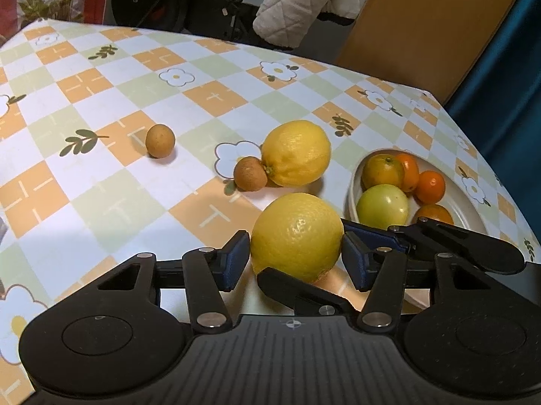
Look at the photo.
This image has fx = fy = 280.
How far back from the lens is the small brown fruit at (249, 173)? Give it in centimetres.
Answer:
21.5 centimetres or so.
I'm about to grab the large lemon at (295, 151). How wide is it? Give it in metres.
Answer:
Around 0.059 metres across.
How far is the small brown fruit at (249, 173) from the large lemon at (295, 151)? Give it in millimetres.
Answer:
Around 39 millimetres.
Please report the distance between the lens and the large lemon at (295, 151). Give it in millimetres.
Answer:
It's 215 millimetres away.
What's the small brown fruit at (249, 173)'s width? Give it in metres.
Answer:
The small brown fruit at (249, 173): about 0.025 metres.
